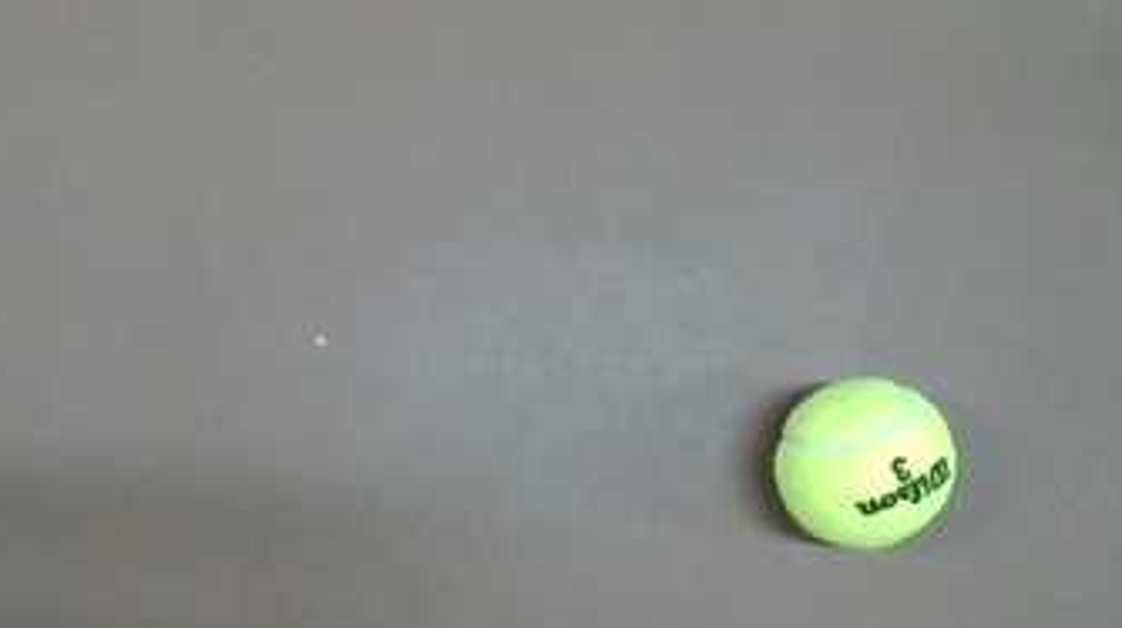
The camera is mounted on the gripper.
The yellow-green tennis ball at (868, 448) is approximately 6.8 centimetres in width.
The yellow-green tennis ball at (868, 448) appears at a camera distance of 49.7 centimetres.
